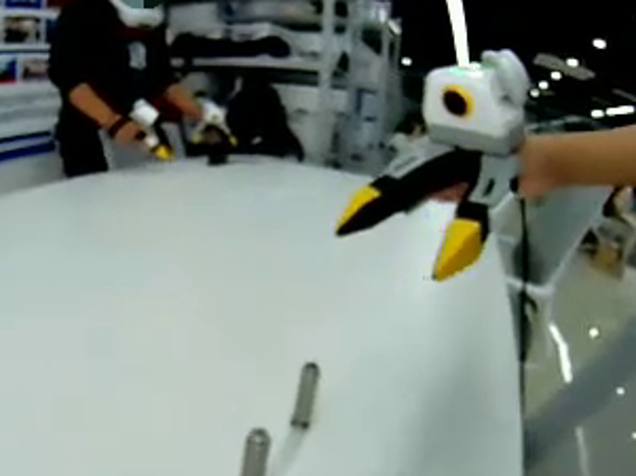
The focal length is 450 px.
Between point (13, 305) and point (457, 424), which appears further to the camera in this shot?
point (13, 305)

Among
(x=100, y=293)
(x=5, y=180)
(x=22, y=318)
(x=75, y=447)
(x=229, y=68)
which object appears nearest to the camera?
(x=75, y=447)

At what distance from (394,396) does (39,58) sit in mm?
2587

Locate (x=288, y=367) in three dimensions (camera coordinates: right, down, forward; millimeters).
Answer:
(-27, 123, 419)

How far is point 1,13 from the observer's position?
1.745 metres

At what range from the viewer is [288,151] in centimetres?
238.5

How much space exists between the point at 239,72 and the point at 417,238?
1.959m

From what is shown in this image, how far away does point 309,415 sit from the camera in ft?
1.091

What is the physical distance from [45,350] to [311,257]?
1.482 feet

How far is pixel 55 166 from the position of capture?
7.688 ft

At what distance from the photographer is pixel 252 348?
0.440m

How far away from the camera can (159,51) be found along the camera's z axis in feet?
4.830

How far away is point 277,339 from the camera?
464 mm

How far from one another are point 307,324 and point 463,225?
0.245 meters

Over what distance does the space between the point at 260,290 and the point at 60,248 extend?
0.348 metres

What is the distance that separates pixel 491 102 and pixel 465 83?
0.023 meters

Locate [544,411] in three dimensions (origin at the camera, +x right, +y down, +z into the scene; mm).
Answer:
(233, 149, 381)

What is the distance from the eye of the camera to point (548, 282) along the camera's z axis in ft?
3.485

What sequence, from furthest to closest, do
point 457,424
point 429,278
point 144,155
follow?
point 144,155, point 429,278, point 457,424

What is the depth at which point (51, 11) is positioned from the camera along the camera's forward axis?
2054 mm

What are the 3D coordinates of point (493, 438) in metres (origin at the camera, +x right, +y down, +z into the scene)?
(0.171, 0.168, 0.362)

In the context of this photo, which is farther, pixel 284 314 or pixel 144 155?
pixel 144 155

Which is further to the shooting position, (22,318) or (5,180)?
(5,180)
